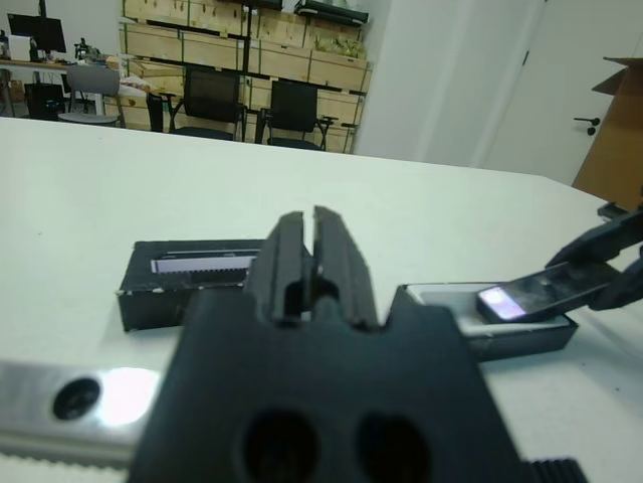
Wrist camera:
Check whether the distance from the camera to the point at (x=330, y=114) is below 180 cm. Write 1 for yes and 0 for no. 0
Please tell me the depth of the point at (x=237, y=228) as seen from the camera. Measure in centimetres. 27.8 cm
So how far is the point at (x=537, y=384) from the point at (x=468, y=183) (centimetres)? 52.7 cm
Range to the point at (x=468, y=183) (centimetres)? 60.4 cm
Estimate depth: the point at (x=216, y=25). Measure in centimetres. 250.9 cm
